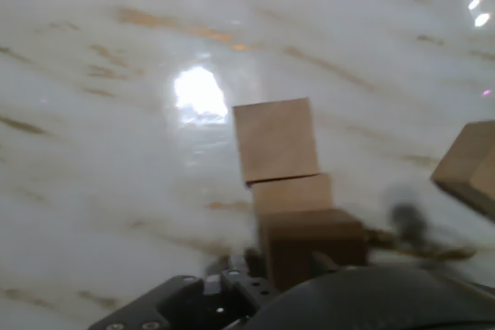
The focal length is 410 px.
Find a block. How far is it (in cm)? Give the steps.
Position in the image: (273, 125)
Endpoints: (271, 103), (281, 178)
Size in the image = sqrt((281 - 271)^2 + (178 - 103)^2) = 76 px
Physical size ≈ 5.7 cm
Distance = focal length * physical size / size in the image = 410 * 5.7 / 76 = 30.8 cm
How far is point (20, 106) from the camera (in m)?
0.381
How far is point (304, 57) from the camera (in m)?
0.365
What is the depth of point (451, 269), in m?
0.364
